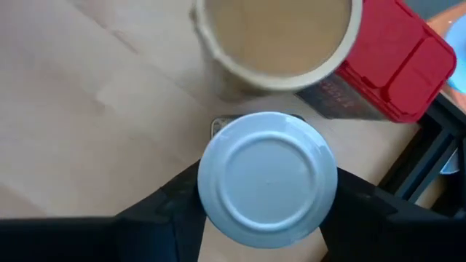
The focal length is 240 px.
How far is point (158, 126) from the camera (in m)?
0.190
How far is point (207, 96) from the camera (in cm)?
19.1
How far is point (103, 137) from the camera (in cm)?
18.6
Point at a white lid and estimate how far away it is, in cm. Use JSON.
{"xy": [267, 177], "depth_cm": 7.6}
